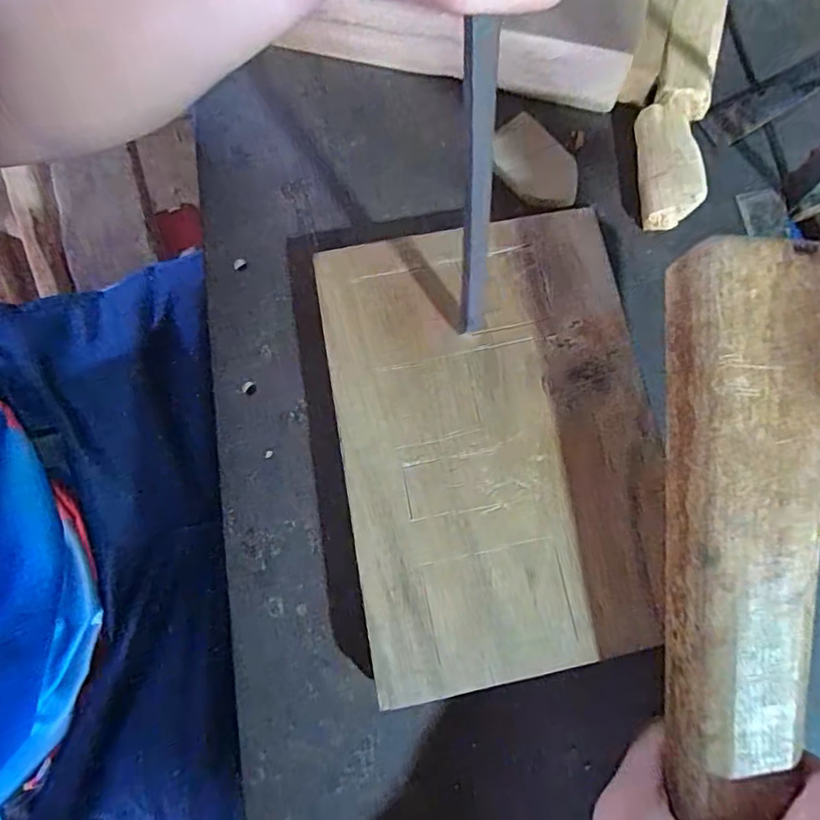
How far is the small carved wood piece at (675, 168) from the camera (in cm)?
30.4
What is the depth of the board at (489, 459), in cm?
27.1
